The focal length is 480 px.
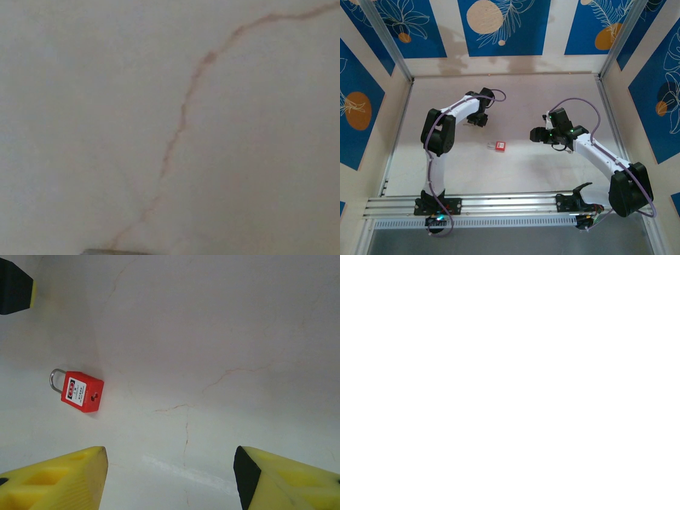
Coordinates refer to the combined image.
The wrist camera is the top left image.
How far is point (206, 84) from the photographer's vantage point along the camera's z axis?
0.300 feet

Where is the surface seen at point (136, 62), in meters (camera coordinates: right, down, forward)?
(-0.006, -0.013, 0.096)

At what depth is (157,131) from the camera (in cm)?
9.8

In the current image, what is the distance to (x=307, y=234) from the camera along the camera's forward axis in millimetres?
91

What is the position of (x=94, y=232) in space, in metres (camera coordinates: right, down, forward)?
(-0.017, 0.024, 0.111)

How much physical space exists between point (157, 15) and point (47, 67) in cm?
2.7

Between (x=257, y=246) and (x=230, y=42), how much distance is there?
0.041 m

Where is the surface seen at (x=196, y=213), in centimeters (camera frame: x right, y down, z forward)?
(0.6, 1.8, 9.9)

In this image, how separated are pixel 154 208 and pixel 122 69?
3.0 centimetres

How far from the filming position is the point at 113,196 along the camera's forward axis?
0.349 ft

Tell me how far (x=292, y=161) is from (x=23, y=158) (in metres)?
0.061

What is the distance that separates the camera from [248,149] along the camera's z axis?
0.300 feet

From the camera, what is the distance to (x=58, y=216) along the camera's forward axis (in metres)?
0.114

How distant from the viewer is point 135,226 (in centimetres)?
10.6

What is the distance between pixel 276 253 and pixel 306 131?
0.088ft

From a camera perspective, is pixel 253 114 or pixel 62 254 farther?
pixel 62 254

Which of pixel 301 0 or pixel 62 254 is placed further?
pixel 62 254

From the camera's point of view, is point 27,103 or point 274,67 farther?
point 27,103

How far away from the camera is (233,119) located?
0.299 feet

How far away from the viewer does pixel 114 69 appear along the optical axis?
0.098 m
